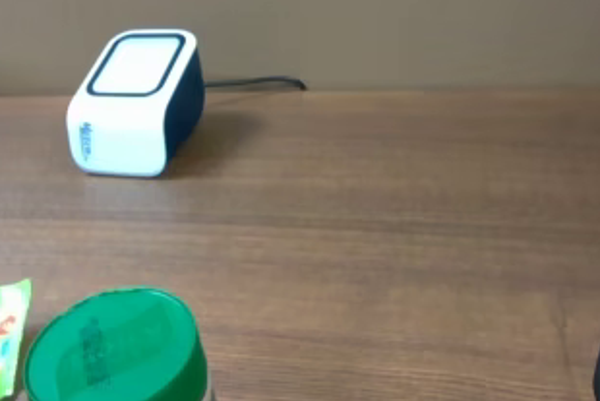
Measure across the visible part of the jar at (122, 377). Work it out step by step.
Real size: about 6.5 cm
Edges: (26, 377), (210, 377)
Apparent size = 210 - 26 = 184 px
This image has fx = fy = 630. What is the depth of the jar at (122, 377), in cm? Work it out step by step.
Distance = focal length * real size / apparent size = 630 * 6.5 / 184 = 22.3 cm
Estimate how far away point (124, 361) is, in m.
0.227
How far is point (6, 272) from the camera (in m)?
0.425
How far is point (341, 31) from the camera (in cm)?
62.0
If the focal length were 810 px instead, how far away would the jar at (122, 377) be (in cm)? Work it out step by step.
Distance = focal length * real size / apparent size = 810 * 6.5 / 184 = 28.6 cm
